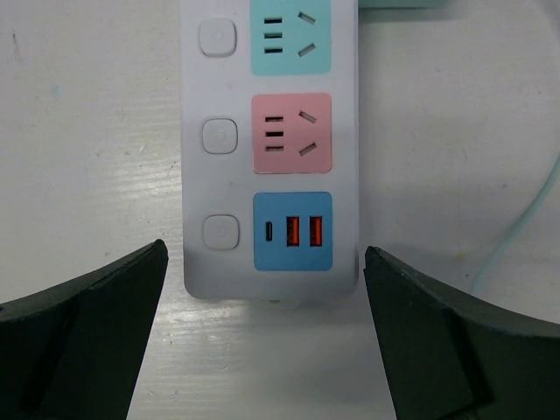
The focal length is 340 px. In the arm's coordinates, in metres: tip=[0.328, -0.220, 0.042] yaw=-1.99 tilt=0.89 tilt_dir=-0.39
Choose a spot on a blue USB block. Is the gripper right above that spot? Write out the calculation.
Blue USB block: at (276, 210)
Where the gripper would land: (265, 252)
Offset right in the picture ≈ 0.005 m
Offset up in the picture ≈ 0.019 m
Picture right, in the arm's axes = (cos(yaw), sin(yaw)) = (cos(-1.99), sin(-1.99)) = (-0.407, -0.913)
Picture up, in the arm's axes = (-sin(yaw), cos(yaw)) = (0.913, -0.407)
Move = offset right * picture right + offset up * picture up = 0.005 * (-0.407, -0.913) + 0.019 * (0.913, -0.407) = (0.015, -0.012) m
New position = tip + move = (0.328, -0.220) + (0.015, -0.012) = (0.343, -0.232) m
Distance to move = sqrt(0.015^2 + (-0.012)^2) = 0.019 m
Lined up (within 0.02 m)? 0.019 < 0.02, so yes
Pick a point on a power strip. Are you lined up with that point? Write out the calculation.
Power strip: at (269, 87)
Where the gripper would land: (265, 252)
Offset right in the picture ≈ 0.000 m
Offset up in the picture ≈ 0.071 m
Picture right, in the arm's axes = (cos(yaw), sin(yaw)) = (cos(-1.99), sin(-1.99)) = (-0.407, -0.913)
Picture up, in the arm's axes = (-sin(yaw), cos(yaw)) = (0.913, -0.407)
Move = offset right * picture right + offset up * picture up = 0.000 * (-0.407, -0.913) + 0.071 * (0.913, -0.407) = (0.065, -0.029) m
New position = tip + move = (0.328, -0.220) + (0.065, -0.029) = (0.393, -0.249) m
Distance to move = sqrt(0.065^2 + (-0.029)^2) = 0.071 m
Lined up (within 0.02 m)? 0.071 >= 0.02, so no
